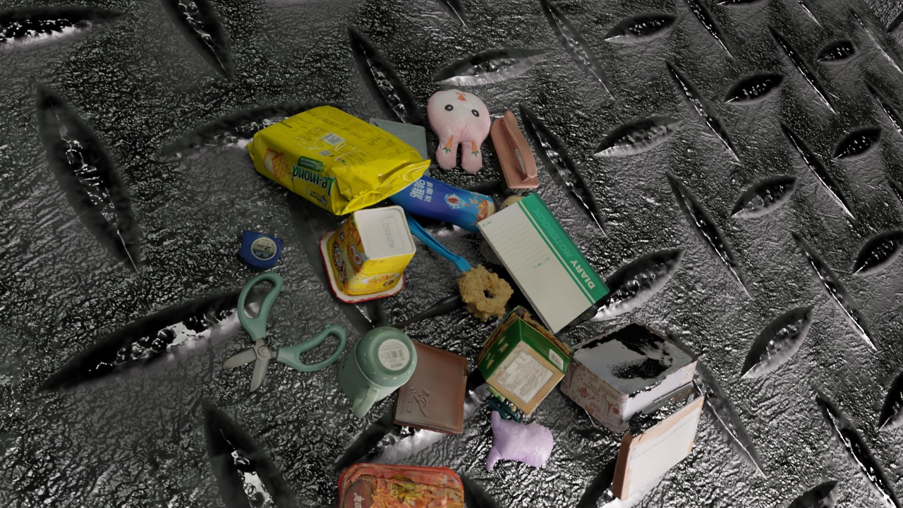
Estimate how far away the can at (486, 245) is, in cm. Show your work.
Endpoints: (511, 194), (490, 263)
Physical size: about 12.0 cm
Size in the image = sqrt((511 - 490)^2 + (263 - 194)^2) = 72 px
Focal length: about 650 px
Depth = focal length * physical size / size in the image = 650 * 12.0 / 72 = 108.3 cm
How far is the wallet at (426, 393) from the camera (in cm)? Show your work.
Endpoints: (442, 349), (426, 429)
Physical size: about 11.7 cm
Size in the image = sqrt((442 - 426)^2 + (429 - 349)^2) = 82 px
Depth = focal length * physical size / size in the image = 650 * 11.7 / 82 = 92.7 cm
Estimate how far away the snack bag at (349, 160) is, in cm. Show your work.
Endpoints: (246, 147), (429, 164)
Physical size: about 26.4 cm
Size in the image = sqrt((429 - 246)^2 + (164 - 147)^2) = 184 px
Depth = focal length * physical size / size in the image = 650 * 26.4 / 184 = 93.3 cm
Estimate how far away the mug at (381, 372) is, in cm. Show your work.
Endpoints: (343, 391), (411, 339)
Physical size: about 11.3 cm
Size in the image = sqrt((411 - 343)^2 + (391 - 339)^2) = 86 px
Depth = focal length * physical size / size in the image = 650 * 11.3 / 86 = 85.4 cm
